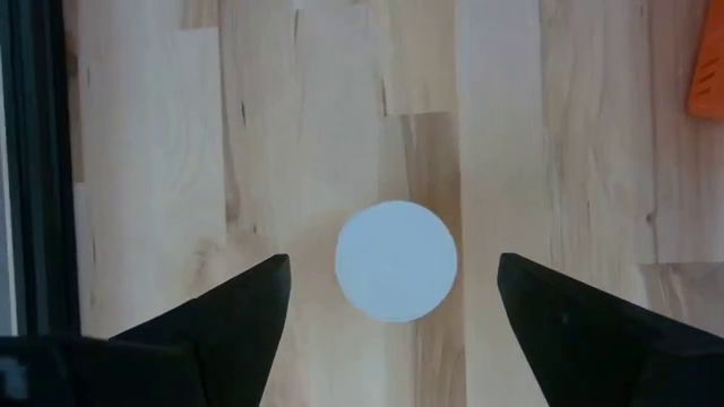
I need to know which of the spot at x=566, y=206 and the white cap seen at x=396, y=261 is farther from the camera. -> the spot at x=566, y=206
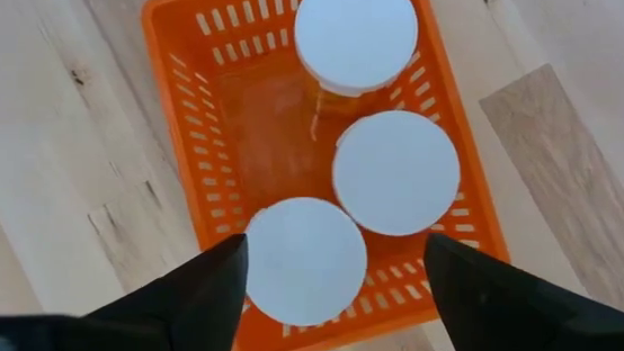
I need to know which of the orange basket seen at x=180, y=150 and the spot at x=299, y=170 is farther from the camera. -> the spot at x=299, y=170
